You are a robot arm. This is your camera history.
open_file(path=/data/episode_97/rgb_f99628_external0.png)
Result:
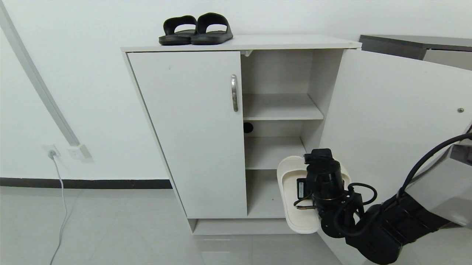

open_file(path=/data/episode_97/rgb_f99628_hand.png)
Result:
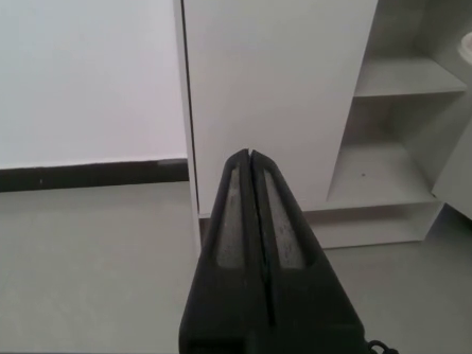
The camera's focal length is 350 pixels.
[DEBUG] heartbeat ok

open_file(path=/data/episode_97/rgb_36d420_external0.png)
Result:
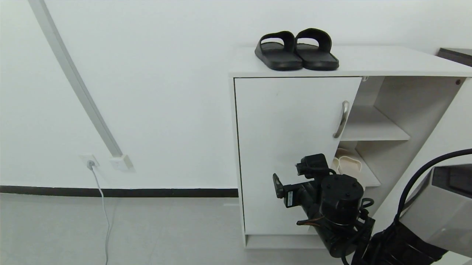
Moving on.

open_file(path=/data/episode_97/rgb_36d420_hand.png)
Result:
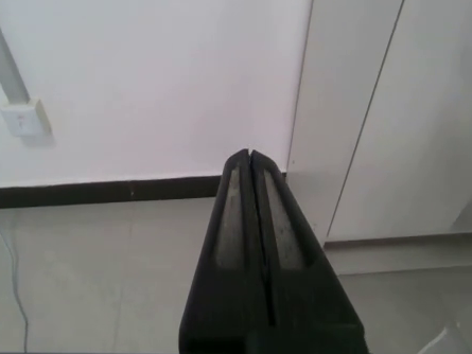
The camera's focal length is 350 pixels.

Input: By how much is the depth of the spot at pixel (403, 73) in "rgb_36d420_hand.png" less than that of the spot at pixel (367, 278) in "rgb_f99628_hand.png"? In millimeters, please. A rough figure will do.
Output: 247mm
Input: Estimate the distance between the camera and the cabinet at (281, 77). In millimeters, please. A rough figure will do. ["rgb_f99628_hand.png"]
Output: ~386mm
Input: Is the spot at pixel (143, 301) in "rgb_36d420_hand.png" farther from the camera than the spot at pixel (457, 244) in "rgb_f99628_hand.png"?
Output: no
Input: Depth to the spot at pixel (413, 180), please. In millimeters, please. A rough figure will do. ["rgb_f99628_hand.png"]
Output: ~578mm
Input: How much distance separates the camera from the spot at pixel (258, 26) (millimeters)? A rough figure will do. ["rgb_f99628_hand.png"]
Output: ~347mm
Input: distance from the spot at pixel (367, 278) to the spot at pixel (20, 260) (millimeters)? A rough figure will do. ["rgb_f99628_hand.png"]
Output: ~590mm
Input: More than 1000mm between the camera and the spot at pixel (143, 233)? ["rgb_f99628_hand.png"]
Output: no
